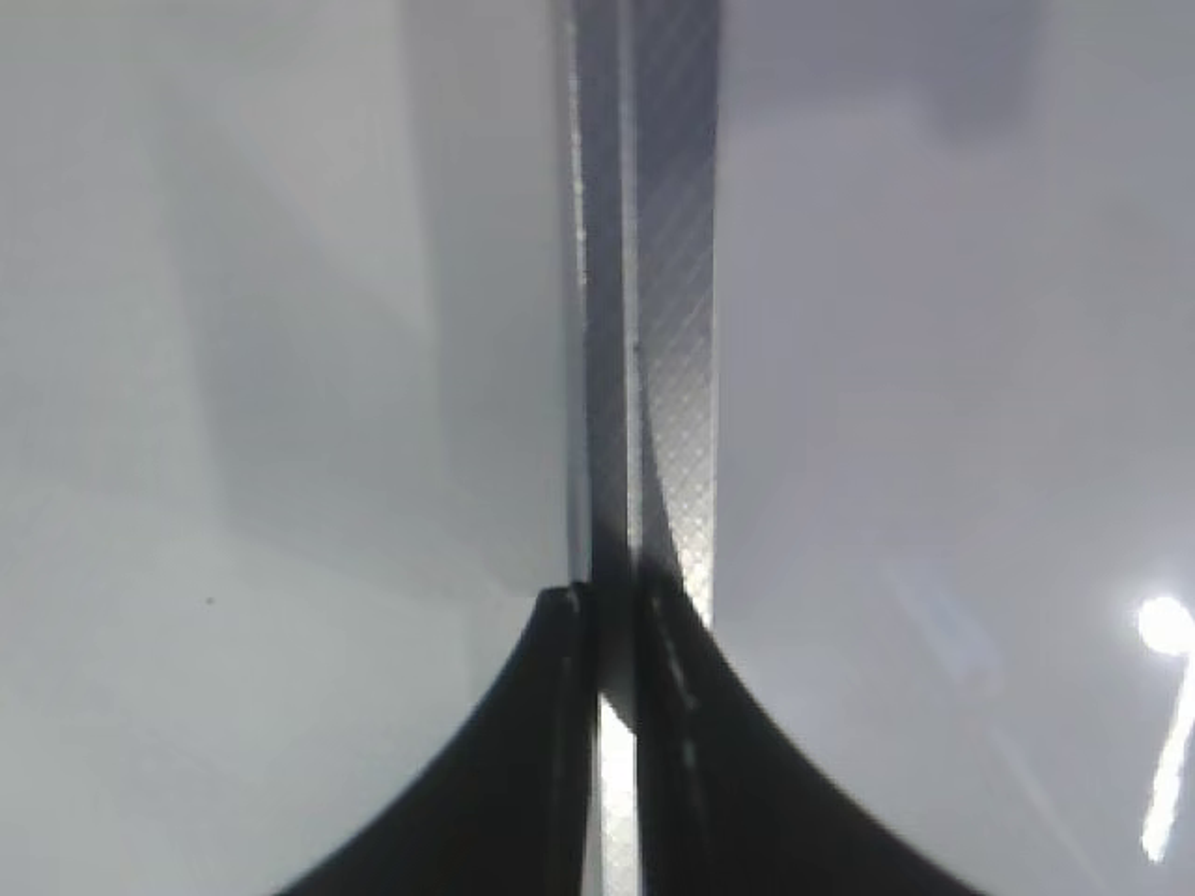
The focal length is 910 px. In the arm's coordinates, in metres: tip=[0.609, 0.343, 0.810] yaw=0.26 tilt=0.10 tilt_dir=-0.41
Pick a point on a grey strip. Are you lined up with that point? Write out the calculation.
Grey strip: at (654, 280)
Where the gripper would land: (610, 591)
Offset right in the image ≈ 0.005 m
Offset up in the image ≈ 0.046 m
Image right, in the arm's axes = (cos(yaw), sin(yaw)) = (cos(0.26), sin(0.26)) = (0.966, 0.257)
Image up, in the arm's axes = (-sin(yaw), cos(yaw)) = (-0.257, 0.966)
Move = offset right × image right + offset up × image up = 0.005 × (0.966, 0.257) + 0.046 × (-0.257, 0.966) = (-0.007, 0.046) m
Goal = tip + move = (0.609, 0.343) + (-0.007, 0.046) = (0.602, 0.389) m
Length of the move = √((-0.007)² + 0.046²) = 0.047 m
Lined up (within 0.02 m)? 0.047 ≥ 0.02, so no
